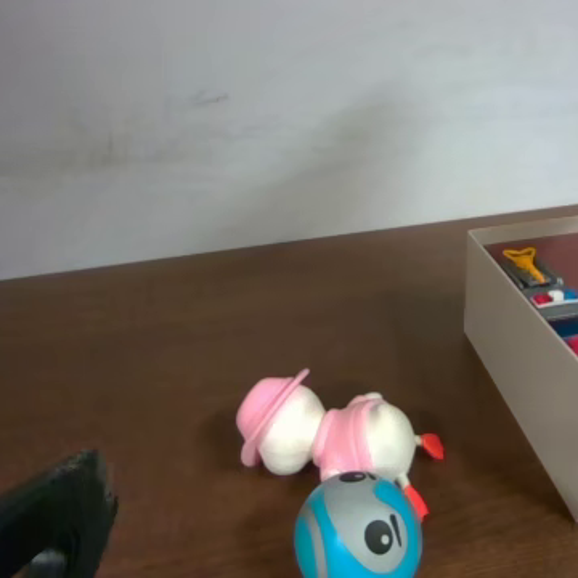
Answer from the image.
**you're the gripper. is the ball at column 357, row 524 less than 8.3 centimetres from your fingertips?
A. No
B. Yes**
A

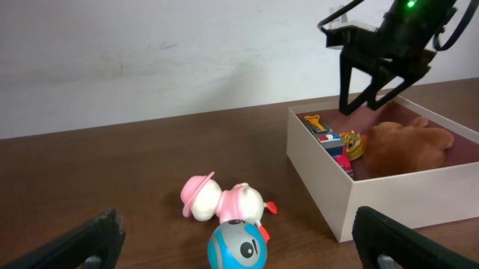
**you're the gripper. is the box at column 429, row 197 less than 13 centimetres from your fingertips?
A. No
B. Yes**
A

